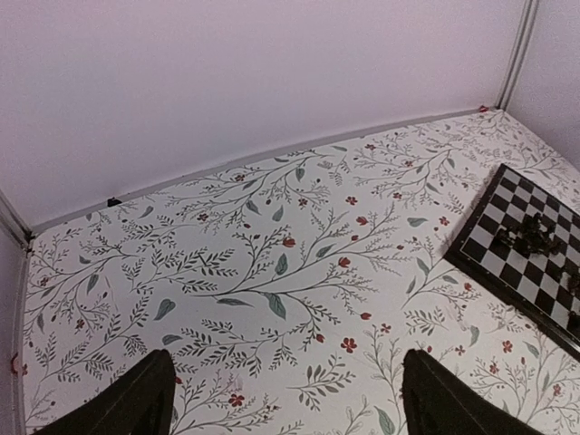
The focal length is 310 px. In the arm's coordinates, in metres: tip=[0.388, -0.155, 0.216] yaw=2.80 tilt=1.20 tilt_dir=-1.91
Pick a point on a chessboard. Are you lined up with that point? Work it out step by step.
Chessboard: pixel (530, 281)
Where the gripper would land if it went straight down: (288, 422)
Gap right in the image ≈ 0.321 m
Gap up in the image ≈ 0.126 m
Image right, in the arm's axes = (cos(yaw), sin(yaw)) = (cos(2.80), sin(2.80)) = (-0.942, 0.335)
Image up, in the arm's axes = (-sin(yaw), cos(yaw)) = (-0.335, -0.942)
Move = gap right × image right + gap up × image up = 0.321 × (-0.942, 0.335) + 0.126 × (-0.335, -0.942) = (-0.345, -0.011) m
New position = tip + move = (0.388, -0.155) + (-0.345, -0.011) = (0.043, -0.166) m
Length of the move = √((-0.345)² + (-0.011)²) = 0.345 m
Lined up (within 0.02 m)? 0.345 ≥ 0.02, so no
